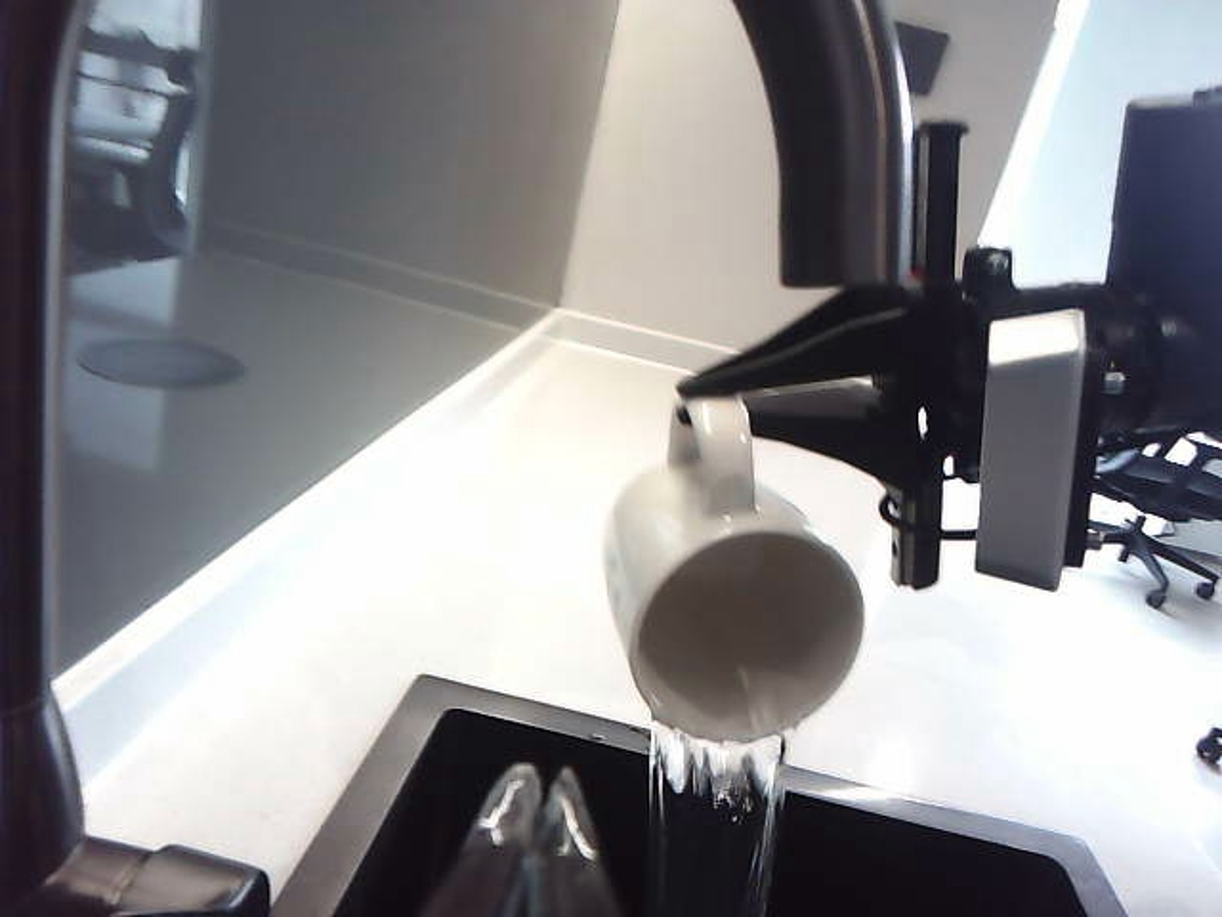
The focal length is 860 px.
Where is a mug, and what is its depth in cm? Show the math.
Pixel: (734, 602)
Edge pixels: (621, 641), (804, 520)
Apparent size = √((804 - 621)² + (641 - 520)²) = 219 px
Real size ≈ 7.9 cm
Depth = focal length × real size / apparent size = 860 × 7.9 / 219 = 31.0 cm
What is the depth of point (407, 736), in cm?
45.4
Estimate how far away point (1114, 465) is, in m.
2.837
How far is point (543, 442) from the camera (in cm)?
95.1
